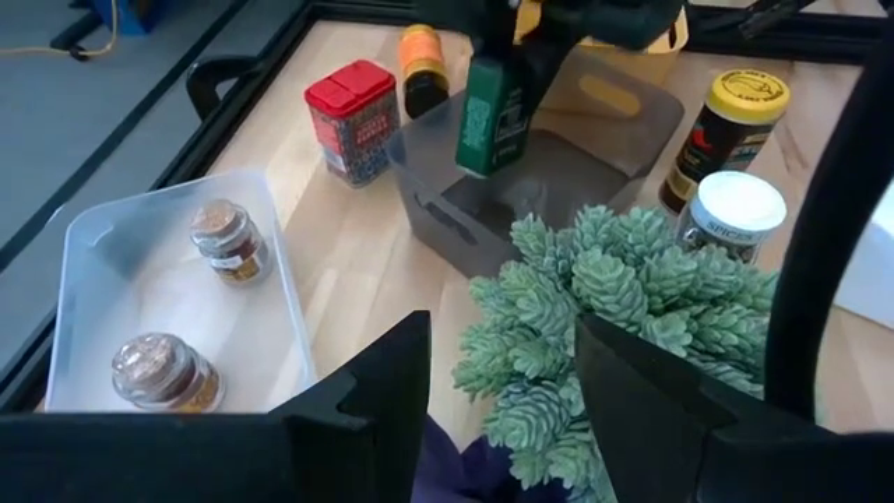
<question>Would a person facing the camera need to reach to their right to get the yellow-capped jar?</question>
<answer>no</answer>
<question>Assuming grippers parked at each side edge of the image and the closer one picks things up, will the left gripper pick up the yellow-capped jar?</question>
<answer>no</answer>
